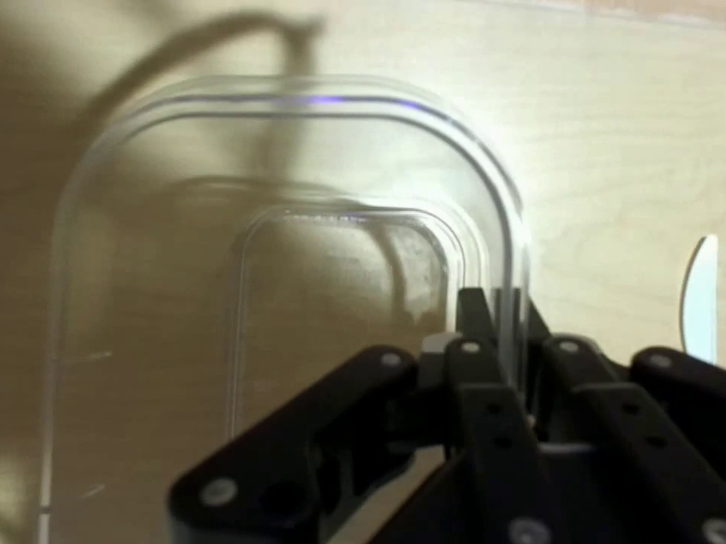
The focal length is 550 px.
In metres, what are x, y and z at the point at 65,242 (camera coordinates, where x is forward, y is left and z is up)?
(0.238, 0.123, 0.012)

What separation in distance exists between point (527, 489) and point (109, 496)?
217 millimetres

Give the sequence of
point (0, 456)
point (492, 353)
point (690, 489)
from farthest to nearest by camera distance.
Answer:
point (0, 456) > point (492, 353) > point (690, 489)

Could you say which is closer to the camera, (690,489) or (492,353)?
(690,489)

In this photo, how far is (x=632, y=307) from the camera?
246mm

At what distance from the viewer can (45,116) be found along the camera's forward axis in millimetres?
238

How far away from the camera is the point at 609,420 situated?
0.295 ft

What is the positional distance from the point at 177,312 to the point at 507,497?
0.633 ft

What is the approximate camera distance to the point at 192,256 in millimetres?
240

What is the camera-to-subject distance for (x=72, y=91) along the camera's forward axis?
238 mm

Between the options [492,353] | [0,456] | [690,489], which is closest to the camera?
[690,489]

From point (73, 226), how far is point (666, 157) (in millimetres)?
261

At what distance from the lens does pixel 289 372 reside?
0.24 m

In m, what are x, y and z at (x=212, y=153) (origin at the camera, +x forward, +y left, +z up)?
(0.240, 0.063, 0.050)

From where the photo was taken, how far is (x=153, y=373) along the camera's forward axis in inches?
9.40

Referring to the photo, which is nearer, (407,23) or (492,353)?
(492,353)

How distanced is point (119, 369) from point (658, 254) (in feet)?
0.79

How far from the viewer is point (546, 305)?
0.24m

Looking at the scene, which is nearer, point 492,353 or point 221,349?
point 492,353

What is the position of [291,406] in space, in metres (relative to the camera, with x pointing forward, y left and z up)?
(0.105, 0.013, -0.025)

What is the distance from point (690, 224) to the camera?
0.810 ft

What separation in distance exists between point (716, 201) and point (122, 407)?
0.28 m

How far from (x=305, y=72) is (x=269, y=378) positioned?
0.13m
